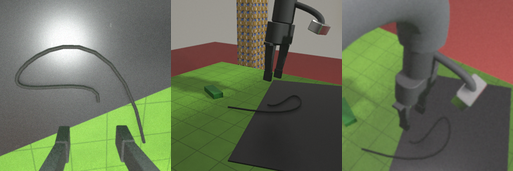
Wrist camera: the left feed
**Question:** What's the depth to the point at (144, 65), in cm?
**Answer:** 21.3cm

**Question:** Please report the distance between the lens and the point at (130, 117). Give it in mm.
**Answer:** 242mm

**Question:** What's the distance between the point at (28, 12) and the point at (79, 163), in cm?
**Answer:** 22.5cm

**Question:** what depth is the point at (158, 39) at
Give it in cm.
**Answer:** 20.3cm

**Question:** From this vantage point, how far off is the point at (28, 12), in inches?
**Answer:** 6.8in

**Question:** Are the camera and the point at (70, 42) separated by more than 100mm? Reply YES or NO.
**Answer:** YES

